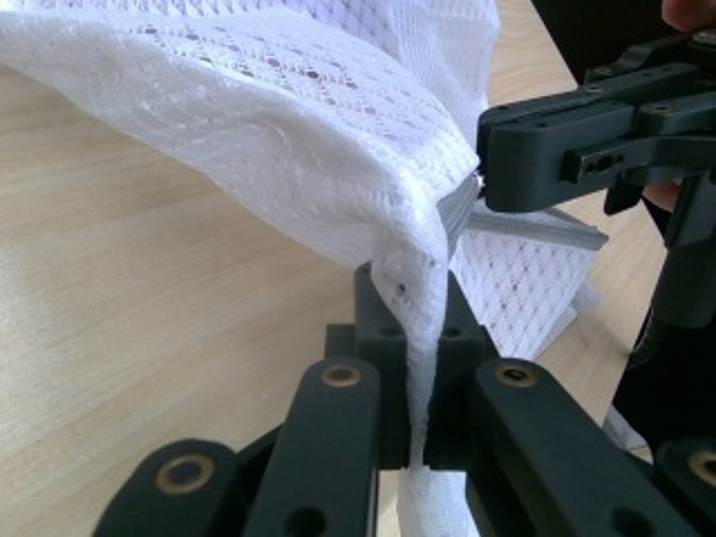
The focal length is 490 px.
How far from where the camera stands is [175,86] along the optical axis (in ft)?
0.304

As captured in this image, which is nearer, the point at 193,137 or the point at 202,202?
the point at 193,137

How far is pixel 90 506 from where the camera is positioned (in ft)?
0.356

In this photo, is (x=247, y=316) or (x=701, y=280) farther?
(x=701, y=280)

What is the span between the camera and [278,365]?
0.502 ft

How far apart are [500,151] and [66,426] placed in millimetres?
123

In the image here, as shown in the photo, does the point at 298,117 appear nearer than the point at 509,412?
No

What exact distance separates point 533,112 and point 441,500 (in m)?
0.099

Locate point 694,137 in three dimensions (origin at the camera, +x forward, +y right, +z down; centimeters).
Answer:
(12.7, 8.8, -3.4)

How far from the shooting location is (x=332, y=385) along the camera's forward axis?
0.230 ft

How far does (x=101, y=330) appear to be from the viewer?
0.402ft

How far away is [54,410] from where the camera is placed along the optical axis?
0.361 ft

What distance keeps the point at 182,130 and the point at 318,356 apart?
9.0cm

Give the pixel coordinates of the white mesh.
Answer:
[417,294]

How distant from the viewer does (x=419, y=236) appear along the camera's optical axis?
0.084m

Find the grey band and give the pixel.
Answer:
(529,227)

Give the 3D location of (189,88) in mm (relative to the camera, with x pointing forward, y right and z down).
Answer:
(92, -32, -35)

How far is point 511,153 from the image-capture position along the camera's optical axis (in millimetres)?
125

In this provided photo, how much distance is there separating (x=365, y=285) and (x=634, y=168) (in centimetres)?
8.8
